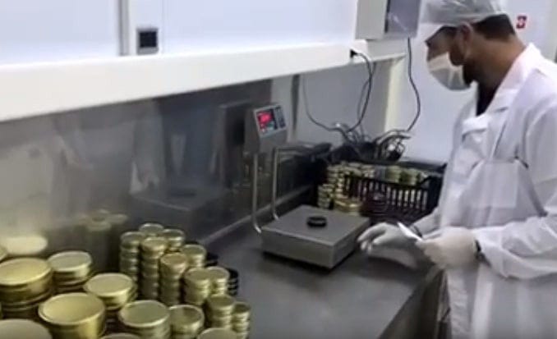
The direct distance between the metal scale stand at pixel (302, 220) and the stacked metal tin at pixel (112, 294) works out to 89 centimetres.
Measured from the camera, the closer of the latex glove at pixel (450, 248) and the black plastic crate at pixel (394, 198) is the latex glove.
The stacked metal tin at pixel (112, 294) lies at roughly 213 centimetres from the camera.
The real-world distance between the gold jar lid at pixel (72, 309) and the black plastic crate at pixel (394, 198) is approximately 149 centimetres.
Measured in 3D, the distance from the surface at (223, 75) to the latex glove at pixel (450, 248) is 91 centimetres.
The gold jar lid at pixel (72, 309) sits 206 centimetres from the camera.
